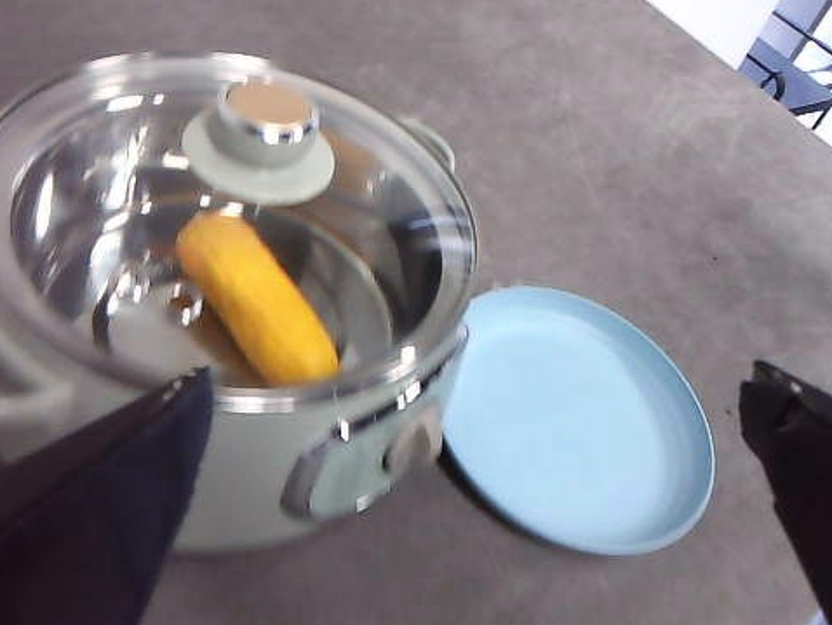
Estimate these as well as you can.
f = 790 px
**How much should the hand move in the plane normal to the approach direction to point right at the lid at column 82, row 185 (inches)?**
8.4 inches left and 2.1 inches down.

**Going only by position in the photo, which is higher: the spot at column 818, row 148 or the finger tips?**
The spot at column 818, row 148.

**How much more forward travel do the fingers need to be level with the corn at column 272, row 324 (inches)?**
9.9 inches.

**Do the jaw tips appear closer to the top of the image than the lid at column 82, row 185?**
No.

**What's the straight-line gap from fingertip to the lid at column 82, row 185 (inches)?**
14.4 inches.

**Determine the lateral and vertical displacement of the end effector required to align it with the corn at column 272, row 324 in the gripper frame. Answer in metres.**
0.108 metres left and 0.117 metres down.

